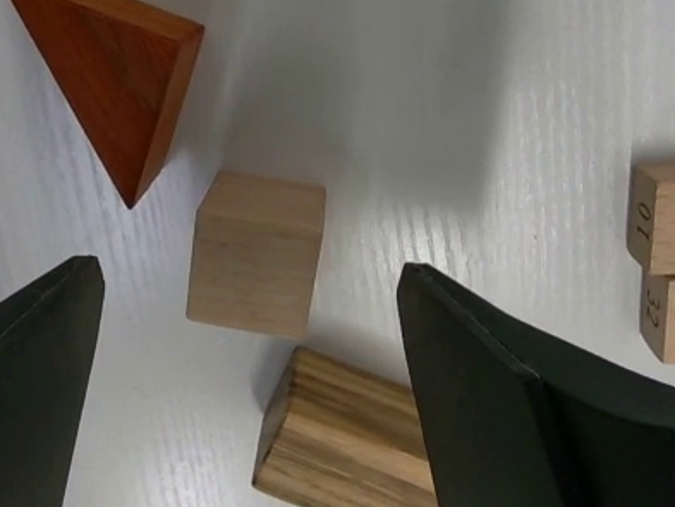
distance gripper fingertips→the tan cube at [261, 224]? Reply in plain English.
It measures 1.4 cm.
